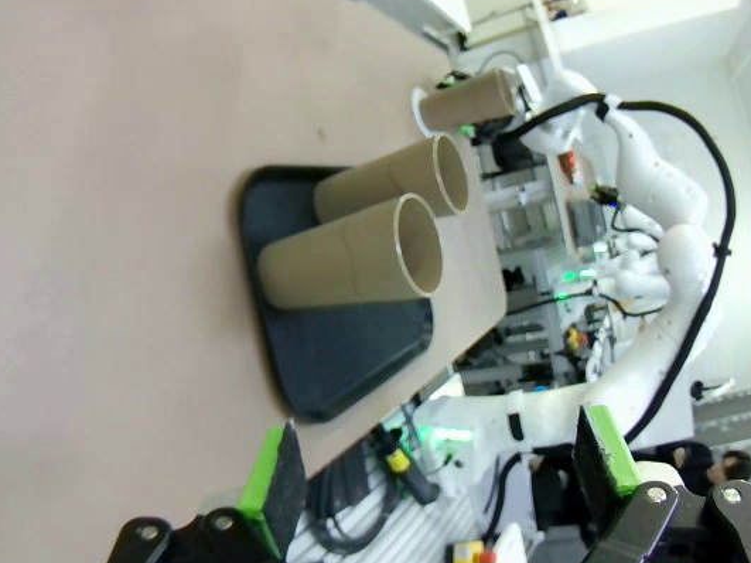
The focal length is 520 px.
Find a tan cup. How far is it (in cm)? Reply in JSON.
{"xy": [378, 253], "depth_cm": 39.2}
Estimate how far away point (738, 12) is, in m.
3.11
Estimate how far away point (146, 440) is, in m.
0.33
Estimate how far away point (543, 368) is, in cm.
249.0
